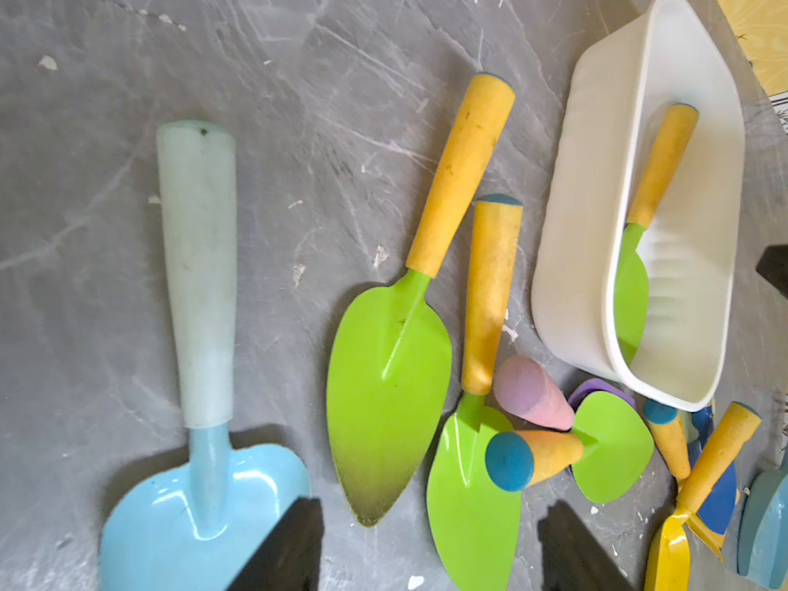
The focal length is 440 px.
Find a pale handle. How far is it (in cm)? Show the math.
Position in the image: (199, 277)
Opposite edges: (195, 120), (209, 427)
Span in the image = √((209 - 195)² + (427 - 120)²) = 307 px
True span ≈ 10.3 cm
Distance = focal length × true span / span in the image = 440 × 10.3 / 307 = 14.8 cm
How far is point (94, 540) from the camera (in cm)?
15.2
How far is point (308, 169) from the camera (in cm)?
20.0
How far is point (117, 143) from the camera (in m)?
0.158
